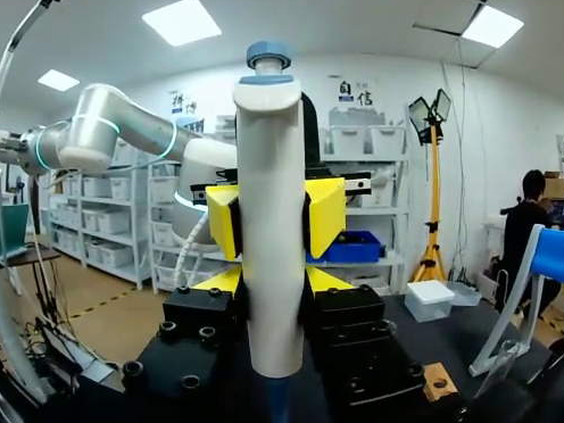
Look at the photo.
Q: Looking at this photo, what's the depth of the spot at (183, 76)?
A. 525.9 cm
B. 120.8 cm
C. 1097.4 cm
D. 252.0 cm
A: D
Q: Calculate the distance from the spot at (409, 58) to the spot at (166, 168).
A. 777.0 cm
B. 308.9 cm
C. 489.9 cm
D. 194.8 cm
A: B
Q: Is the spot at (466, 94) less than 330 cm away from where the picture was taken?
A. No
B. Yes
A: B
